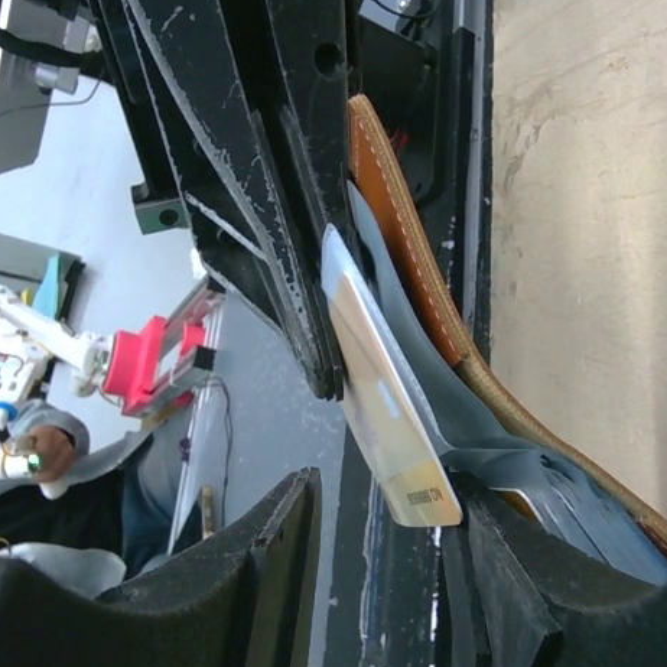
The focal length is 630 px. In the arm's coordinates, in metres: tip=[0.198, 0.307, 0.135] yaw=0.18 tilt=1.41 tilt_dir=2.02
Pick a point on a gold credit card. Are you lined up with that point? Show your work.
Gold credit card: at (380, 412)
Going straight down, the gripper lands at: (395, 503)
Gap right in the image ≈ 0.019 m (measured parallel to the ground, though from here the point appears left of the landing spot)
Gap up in the image ≈ 0.013 m
Image right, in the arm's axes = (cos(yaw), sin(yaw)) = (cos(0.18), sin(0.18)) = (0.984, 0.179)
Image up, in the arm's axes = (-sin(yaw), cos(yaw)) = (-0.179, 0.984)
Move = gap right * image right + gap up * image up = 0.019 * (0.984, 0.179) + 0.013 * (-0.179, 0.984) = (0.016, 0.016) m
Target = tip + move = (0.198, 0.307) + (0.016, 0.016) = (0.214, 0.323) m
Distance to move = sqrt(0.016^2 + 0.016^2) = 0.023 m
Lined up (within 0.02 m)? 0.023 >= 0.02, so no
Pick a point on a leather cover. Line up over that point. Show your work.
Leather cover: at (376, 166)
Going straight down, the gripper lands at: (395, 503)
Gap right in the image ≈ 0.048 m (measured parallel to the ground, though from here the point appears left of the landing spot)
Gap up in the image ≈ 0.049 m
Image right, in the arm's axes = (cos(yaw), sin(yaw)) = (cos(0.18), sin(0.18)) = (0.984, 0.179)
Image up, in the arm's axes = (-sin(yaw), cos(yaw)) = (-0.179, 0.984)
Move = gap right * image right + gap up * image up = 0.048 * (0.984, 0.179) + 0.049 * (-0.179, 0.984) = (0.038, 0.057) m
Target = tip + move = (0.198, 0.307) + (0.038, 0.057) = (0.236, 0.364) m
Distance to move = sqrt(0.038^2 + 0.057^2) = 0.069 m
Already lined up (within 0.02 m)? 0.069 >= 0.02, so no
